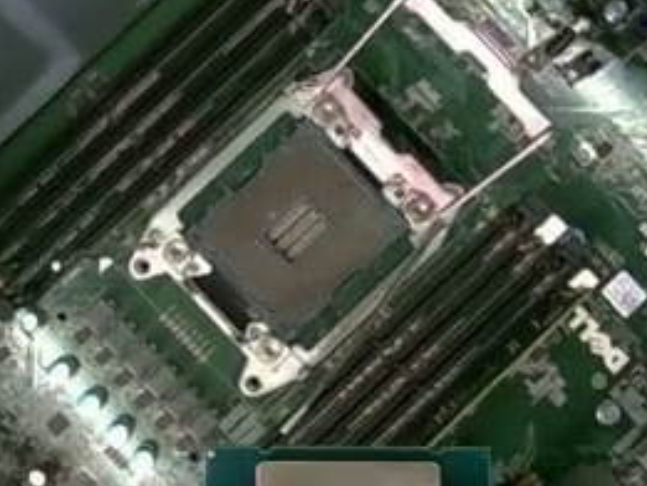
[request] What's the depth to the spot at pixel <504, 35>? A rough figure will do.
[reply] 344 mm
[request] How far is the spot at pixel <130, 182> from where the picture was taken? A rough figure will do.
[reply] 336 mm
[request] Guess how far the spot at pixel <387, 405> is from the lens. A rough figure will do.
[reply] 338 mm
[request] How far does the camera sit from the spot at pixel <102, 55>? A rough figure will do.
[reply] 337 mm
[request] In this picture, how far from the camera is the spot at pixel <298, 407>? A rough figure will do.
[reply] 338 mm
